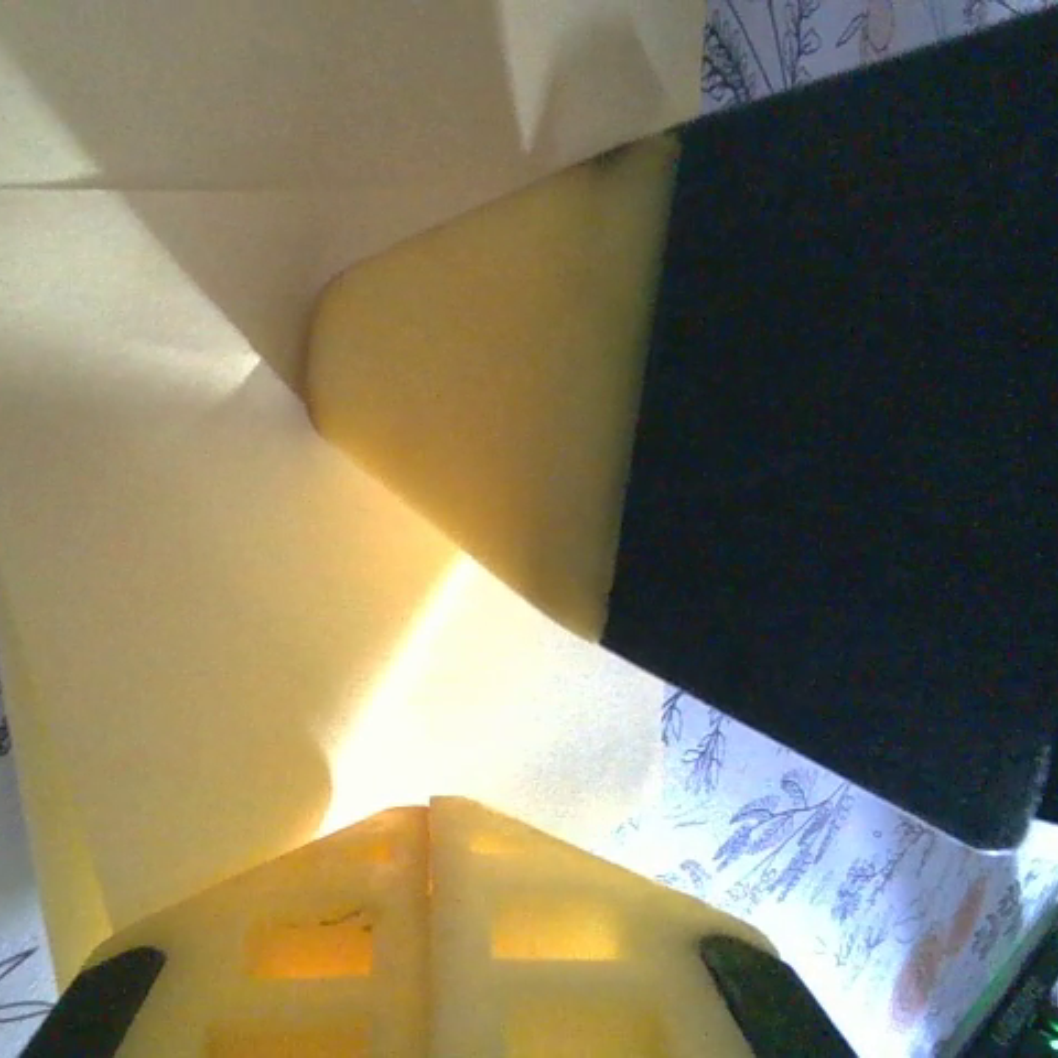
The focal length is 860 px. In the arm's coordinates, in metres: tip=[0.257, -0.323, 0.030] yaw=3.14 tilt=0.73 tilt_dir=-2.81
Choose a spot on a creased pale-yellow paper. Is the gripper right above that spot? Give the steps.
Creased pale-yellow paper: at (254, 660)
Going straight down, the gripper lands at: (359, 797)
Offset right in the image ~ -0.013 m
Offset up in the image ~ 0.021 m
Image right, in the arm's axes = (cos(yaw), sin(yaw)) = (cos(3.14), sin(3.14)) = (-1.000, 0.002)
Image up, in the arm's axes = (-sin(yaw), cos(yaw)) = (-0.002, -1.000)
Move = offset right * image right + offset up * image up = -0.013 * (-1.000, 0.002) + 0.021 * (-0.002, -1.000) = (0.013, -0.021) m
New position = tip + move = (0.257, -0.323) + (0.013, -0.021) = (0.270, -0.344) m
Length of the move = sqrt(0.013**2 + (-0.021)**2) = 0.025 m
Lined up (within 0.02 m)? 0.025 >= 0.02, so no
